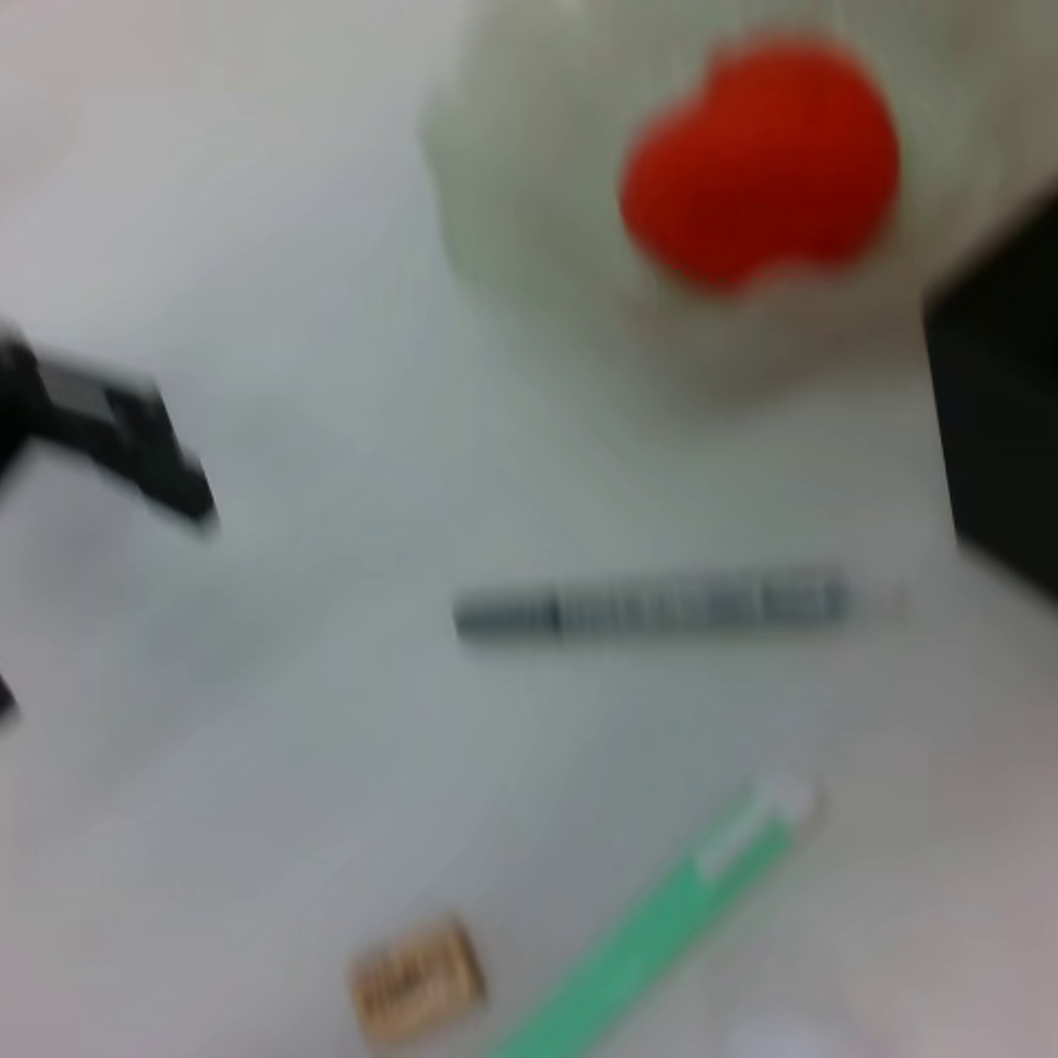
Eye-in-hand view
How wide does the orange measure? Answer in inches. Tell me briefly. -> Around 3.3 inches across.
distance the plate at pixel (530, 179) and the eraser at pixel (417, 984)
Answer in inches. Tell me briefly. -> About 10.8 inches.
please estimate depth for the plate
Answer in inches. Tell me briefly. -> Close to 18.6 inches.
